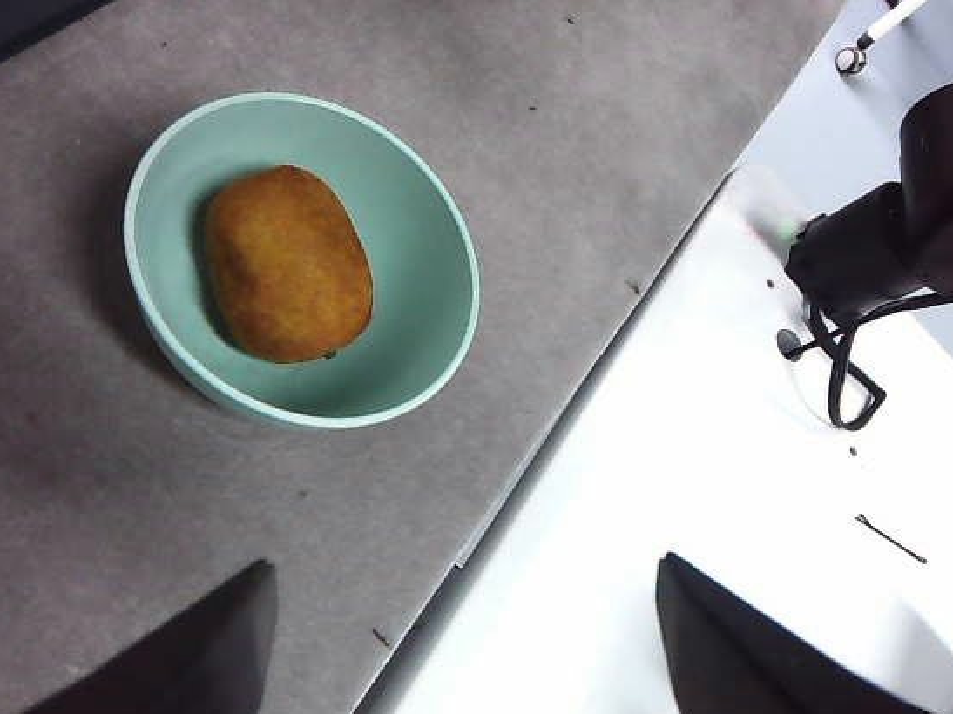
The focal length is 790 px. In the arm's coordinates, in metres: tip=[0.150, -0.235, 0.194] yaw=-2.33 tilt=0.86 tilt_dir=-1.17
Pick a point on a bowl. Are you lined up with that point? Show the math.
Bowl: at (412, 230)
Spot straight below the gripper: (253, 665)
Offset right in the image ≈ 0.037 m
Offset up in the image ≈ 0.162 m
Image right, in the arm's axes = (cos(yaw), sin(yaw)) = (cos(-2.33), sin(-2.33)) = (-0.688, -0.725)
Image up, in the arm's axes = (-sin(yaw), cos(yaw)) = (0.725, -0.688)
Move = offset right × image right + offset up × image up = 0.037 × (-0.688, -0.725) + 0.162 × (0.725, -0.688) = (0.092, -0.138) m
Goal = tip + move = (0.150, -0.235) + (0.092, -0.138) = (0.242, -0.373) m
Distance to move = √(0.092² + (-0.138)²) = 0.166 m
Lined up (within 0.02 m)? 0.166 ≥ 0.02, so no
